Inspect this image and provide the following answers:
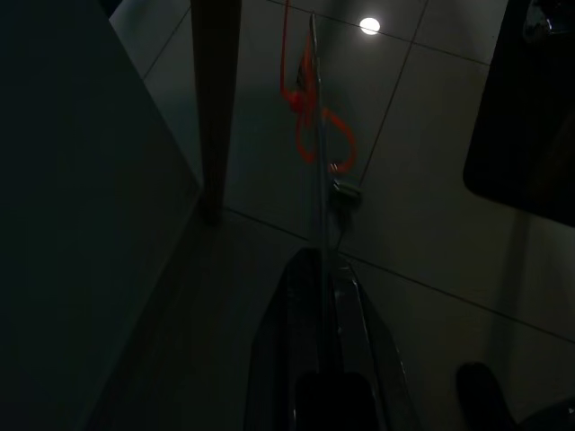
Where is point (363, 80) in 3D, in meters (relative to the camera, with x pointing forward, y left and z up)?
(0.855, -0.181, 0.324)

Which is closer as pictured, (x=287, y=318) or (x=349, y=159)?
(x=287, y=318)

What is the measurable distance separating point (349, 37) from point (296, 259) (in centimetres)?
93.7

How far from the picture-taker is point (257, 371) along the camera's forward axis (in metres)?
0.07

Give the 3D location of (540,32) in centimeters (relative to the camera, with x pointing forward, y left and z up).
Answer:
(87.7, -62.2, 45.2)

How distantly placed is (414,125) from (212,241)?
522 millimetres

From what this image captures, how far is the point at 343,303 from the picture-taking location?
0.08 m

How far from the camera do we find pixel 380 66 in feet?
2.84

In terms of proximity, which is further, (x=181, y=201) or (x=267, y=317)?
(x=181, y=201)

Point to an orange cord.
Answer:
[310,122]

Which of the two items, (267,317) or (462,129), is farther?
(462,129)

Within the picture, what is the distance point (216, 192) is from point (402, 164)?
1.339 feet

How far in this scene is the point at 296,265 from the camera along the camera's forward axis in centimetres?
8.9

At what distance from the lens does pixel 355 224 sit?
757 mm

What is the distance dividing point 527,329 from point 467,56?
0.64 metres

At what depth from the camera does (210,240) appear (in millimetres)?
765

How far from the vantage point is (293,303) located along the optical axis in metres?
0.08

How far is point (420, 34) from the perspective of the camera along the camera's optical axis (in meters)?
0.89
